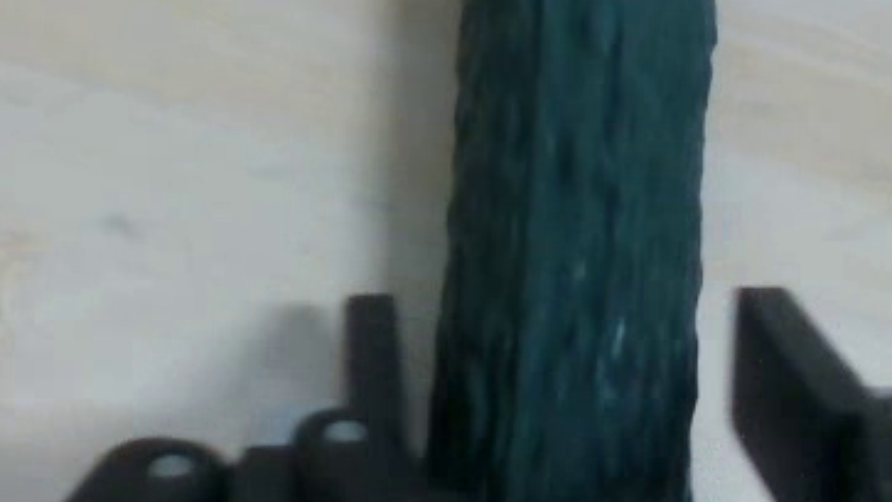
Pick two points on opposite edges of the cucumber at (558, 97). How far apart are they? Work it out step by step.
Actual size ≈ 3.1 cm
Endpoints: (458, 91), (706, 107)
Apparent size = √((706 − 458)² + (107 − 91)²) = 249 px
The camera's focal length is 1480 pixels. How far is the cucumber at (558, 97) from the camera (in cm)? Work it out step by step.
Distance from the camera = focal length × actual size ÷ apparent size = 1480 × 3.1 ÷ 249 = 18.4 cm
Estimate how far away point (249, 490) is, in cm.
14.4
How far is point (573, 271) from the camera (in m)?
0.18
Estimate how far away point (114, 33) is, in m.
0.21
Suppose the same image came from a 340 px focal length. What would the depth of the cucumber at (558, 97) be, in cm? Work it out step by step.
Distance from the camera = focal length × actual size ÷ apparent size = 340 × 3.1 ÷ 249 = 4.2 cm
